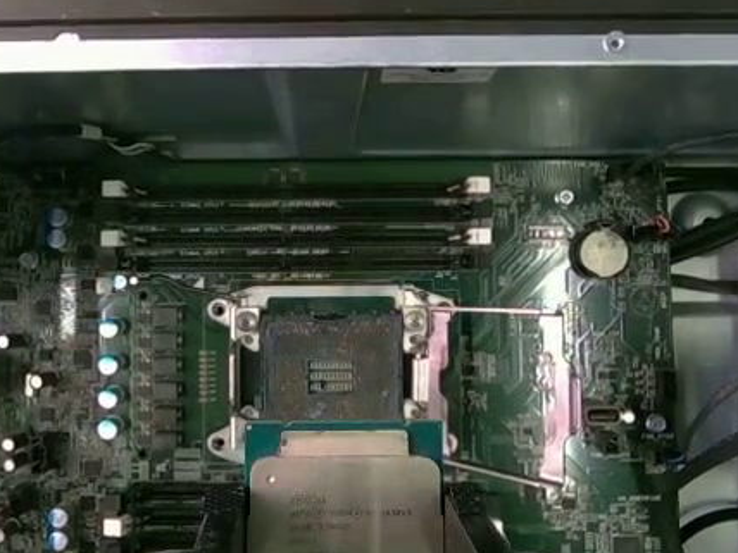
**How far from the camera would you say the spot at (673, 467) is, in m? No need to be exact. Reply in plain English.**
The scene depth at the spot at (673, 467) is 0.30 m.

**Can you see whether the spot at (347, 459) or the spot at (257, 154) is farther from the camera? Reply in plain English.**
When the spot at (347, 459) and the spot at (257, 154) are compared by camera distance, the farther is the spot at (257, 154).

**Given 0.2 m, is the spot at (323, 18) nearer the camera than that?**
Yes

**how far away is the spot at (178, 245) from the camera in this shot
(in m) No need to be exact. Reply in plain English.**
The spot at (178, 245) has a depth from the camera of 0.28 m.

**Checking: how far is the spot at (440, 18) from my camera right now, in m? No need to be exact. Reply in plain English.**
The spot at (440, 18) has a depth from the camera of 0.14 m.

